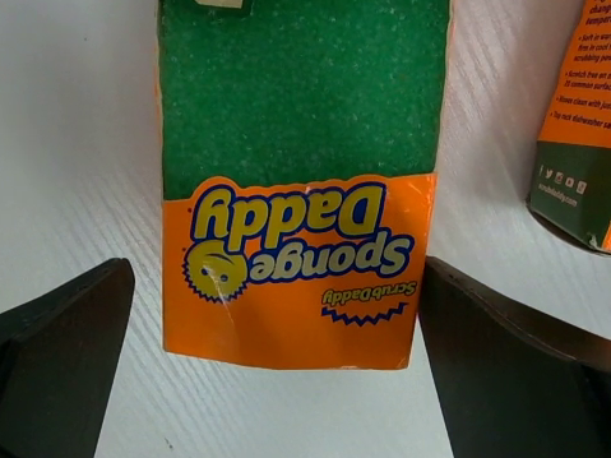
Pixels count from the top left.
The horizontal direction the orange box at (600, 188) must move in the image to reach the green sponge pack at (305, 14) is left.
Vertical direction in the photo, the orange box at (600, 188) to the green sponge pack: up.
